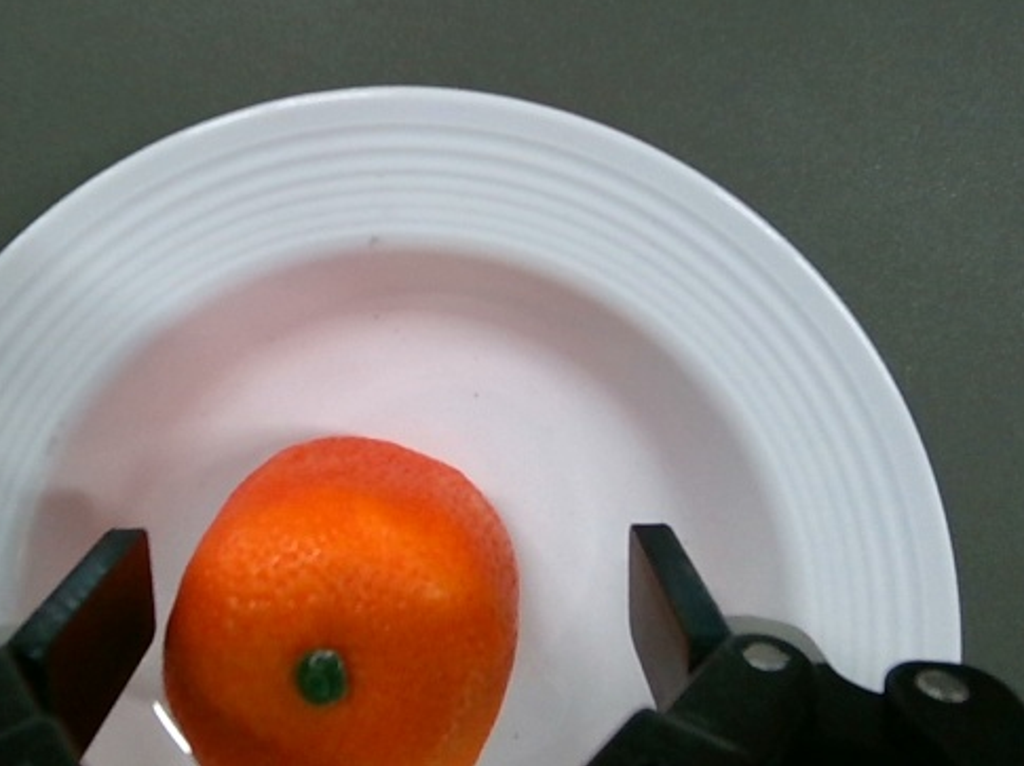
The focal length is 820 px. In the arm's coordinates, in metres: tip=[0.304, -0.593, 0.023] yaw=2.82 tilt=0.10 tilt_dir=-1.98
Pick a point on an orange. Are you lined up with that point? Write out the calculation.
Orange: pixel (343, 629)
Going straight down, the gripper lands at: (394, 579)
Gap right in the picture ≈ -0.006 m
Gap up in the picture ≈ 0.005 m, ignoring height (the point only appears below the landing spot because of the viewpoint)
Picture right, in the arm's axes = (cos(yaw), sin(yaw)) = (cos(2.82), sin(2.82)) = (-0.949, 0.316)
Picture up, in the arm's axes = (-sin(yaw), cos(yaw)) = (-0.316, -0.949)
Move = gap right × picture right + gap up × picture up = -0.006 × (-0.949, 0.316) + 0.005 × (-0.316, -0.949) = (0.004, -0.007) m
Target = tip + move = (0.304, -0.593) + (0.004, -0.007) = (0.308, -0.600) m
Length of the move = √(0.004² + (-0.007)²) = 0.008 m
Lined up (within 0.02 m)? 0.008 < 0.02, so yes
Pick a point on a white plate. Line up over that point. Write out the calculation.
White plate: pixel (484, 281)
Going straight down, the gripper lands at: (394, 579)
Gap right in the picture ≈ 0.020 m
Gap up in the picture ≈ 0.059 m
Picture right, in the arm's axes = (cos(yaw), sin(yaw)) = (cos(2.82), sin(2.82)) = (-0.949, 0.316)
Picture up, in the arm's axes = (-sin(yaw), cos(yaw)) = (-0.316, -0.949)
Move = gap right × picture right + gap up × picture up = 0.020 × (-0.949, 0.316) + 0.059 × (-0.316, -0.949) = (-0.038, -0.050) m
Target = tip + move = (0.304, -0.593) + (-0.038, -0.050) = (0.266, -0.643) m
Length of the move = √((-0.038)² + (-0.050)²) = 0.063 m
Lined up already (within 0.02 m)? 0.063 ≥ 0.02, so no
